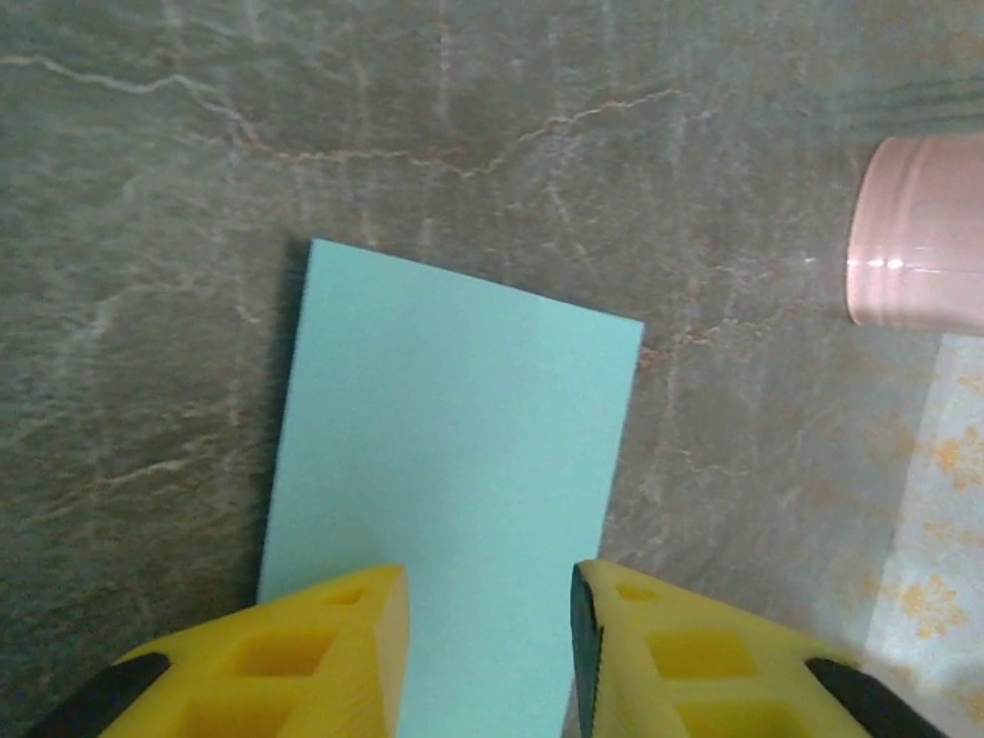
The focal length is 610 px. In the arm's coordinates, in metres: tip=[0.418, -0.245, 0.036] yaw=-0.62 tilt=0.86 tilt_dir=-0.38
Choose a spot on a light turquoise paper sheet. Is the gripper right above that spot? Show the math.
Light turquoise paper sheet: at (455, 403)
Spot straight below the gripper: (407, 547)
Error right in the picture: about 0.013 m
Error up in the picture: about 0.023 m
Picture right, in the arm's axes = (cos(yaw), sin(yaw)) = (cos(-0.62), sin(-0.62)) = (0.814, -0.581)
Picture up, in the arm's axes = (-sin(yaw), cos(yaw)) = (0.581, 0.814)
Move = error right * picture right + error up * picture up = 0.013 * (0.814, -0.581) + 0.023 * (0.581, 0.814) = (0.024, 0.011) m
Target = tip + move = (0.418, -0.245) + (0.024, 0.011) = (0.442, -0.234) m
Distance to move = sqrt(0.024^2 + 0.011^2) = 0.026 m
Lined up (within 0.02 m)? 0.026 >= 0.02, so no
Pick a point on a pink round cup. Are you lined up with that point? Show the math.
Pink round cup: at (917, 231)
Spot straight below the gripper: (407, 547)
Error right in the picture: about 0.260 m
Error up in the picture: about 0.042 m
Picture right, in the arm's axes = (cos(yaw), sin(yaw)) = (cos(-0.62), sin(-0.62)) = (0.814, -0.581)
Picture up, in the arm's axes = (-sin(yaw), cos(yaw)) = (0.581, 0.814)
Move = error right * picture right + error up * picture up = 0.260 * (0.814, -0.581) + 0.042 * (0.581, 0.814) = (0.236, -0.117) m
Target = tip + move = (0.418, -0.245) + (0.236, -0.117) = (0.654, -0.362) m
Distance to move = sqrt(0.236^2 + (-0.117)^2) = 0.263 m
Lined up (within 0.02 m)? 0.263 >= 0.02, so no
